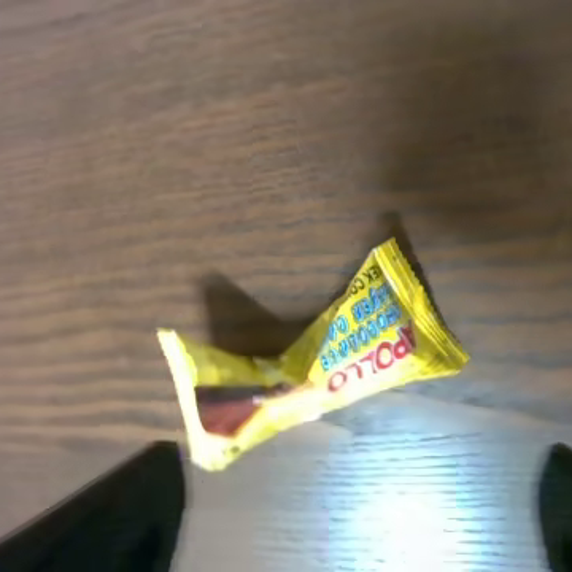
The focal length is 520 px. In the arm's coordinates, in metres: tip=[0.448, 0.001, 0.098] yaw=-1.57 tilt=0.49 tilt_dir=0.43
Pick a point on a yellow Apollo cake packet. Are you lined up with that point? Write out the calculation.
Yellow Apollo cake packet: pixel (377, 343)
Spot straight below the gripper: (407, 382)
Gap right in the picture ≈ -0.010 m
Gap up in the picture ≈ 0.013 m
Picture right, in the arm's axes = (cos(yaw), sin(yaw)) = (cos(-1.57), sin(-1.57)) = (0.001, -1.000)
Picture up, in the arm's axes = (-sin(yaw), cos(yaw)) = (1.000, 0.001)
Move = gap right × picture right + gap up × picture up = -0.010 × (0.001, -1.000) + 0.013 × (1.000, 0.001) = (0.013, 0.010) m
Goal = tip + move = (0.448, 0.001) + (0.013, 0.010) = (0.461, 0.011) m
Length of the move = √(0.013² + 0.010²) = 0.016 m
Lined up (within 0.02 m)? 0.016 < 0.02, so yes
